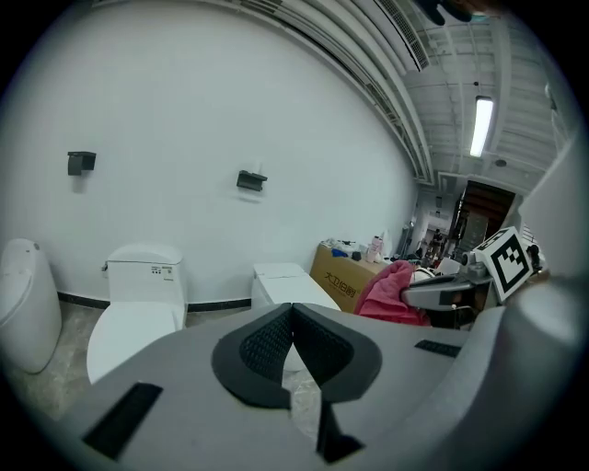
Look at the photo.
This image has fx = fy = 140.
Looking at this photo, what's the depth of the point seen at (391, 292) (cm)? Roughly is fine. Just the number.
18
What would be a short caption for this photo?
Toilets lined up along a white wall
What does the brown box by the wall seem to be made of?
Cardboard
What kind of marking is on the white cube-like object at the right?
A black and white square fiducial marker
